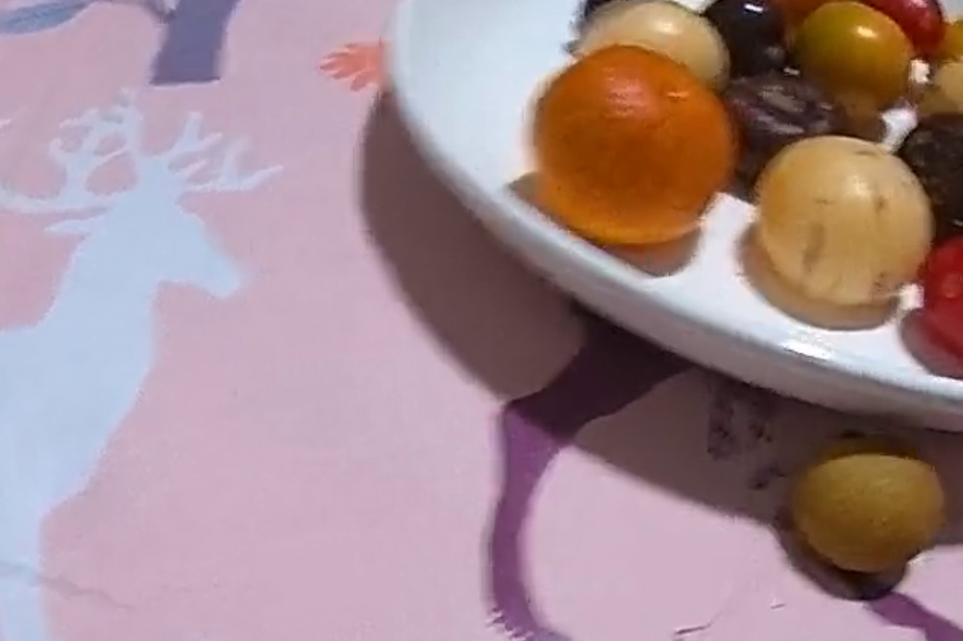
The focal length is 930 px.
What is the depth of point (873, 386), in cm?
16.2
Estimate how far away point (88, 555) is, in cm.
15.6
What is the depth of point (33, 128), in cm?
23.8
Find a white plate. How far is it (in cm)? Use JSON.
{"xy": [477, 24], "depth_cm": 25.8}
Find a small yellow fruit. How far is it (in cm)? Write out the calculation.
Location: (870, 502)
Edge pixels: (815, 561), (917, 454)
Apparent span = sqrt((917 - 815)**2 + (561 - 454)**2) = 148 px
Actual span ~ 2.9 cm
Distance from the camera = focal length * actual span / apparent span = 930 * 2.9 / 148 = 18.2 cm
